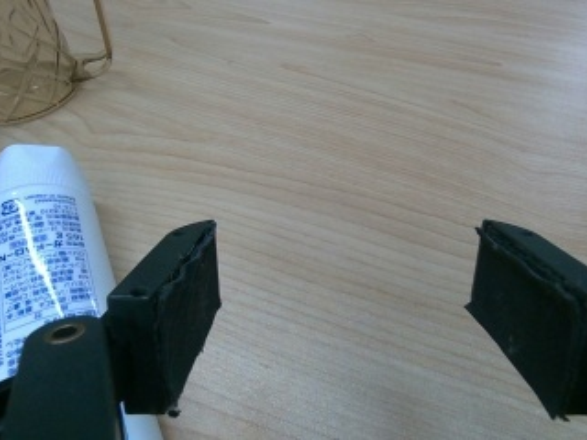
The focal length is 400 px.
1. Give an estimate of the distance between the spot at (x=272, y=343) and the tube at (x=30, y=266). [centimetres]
8.7 cm
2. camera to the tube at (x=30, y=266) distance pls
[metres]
0.136 m
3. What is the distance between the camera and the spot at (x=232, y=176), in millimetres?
206 mm
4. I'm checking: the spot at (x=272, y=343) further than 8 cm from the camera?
Yes
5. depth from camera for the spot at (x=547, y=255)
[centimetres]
7.7 cm
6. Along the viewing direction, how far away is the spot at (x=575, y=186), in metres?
0.196 m
